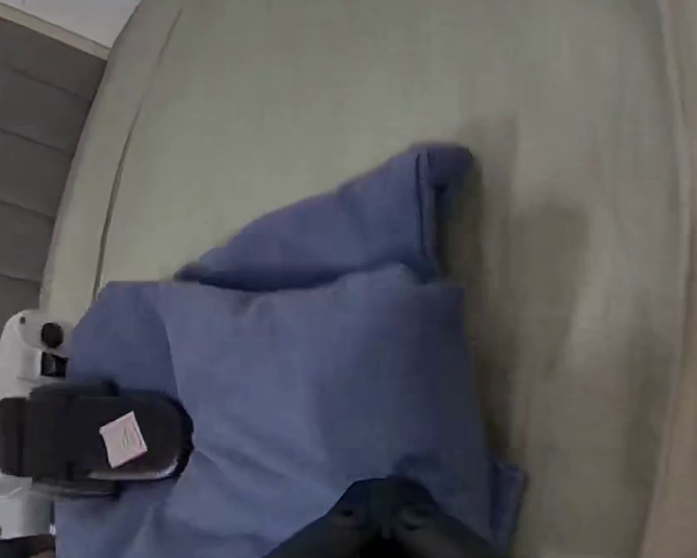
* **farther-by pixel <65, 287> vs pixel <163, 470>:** 409 mm
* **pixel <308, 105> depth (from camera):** 216 mm
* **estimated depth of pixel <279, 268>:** 170 mm
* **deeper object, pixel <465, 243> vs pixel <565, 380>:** pixel <465, 243>
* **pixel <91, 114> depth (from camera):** 906 mm
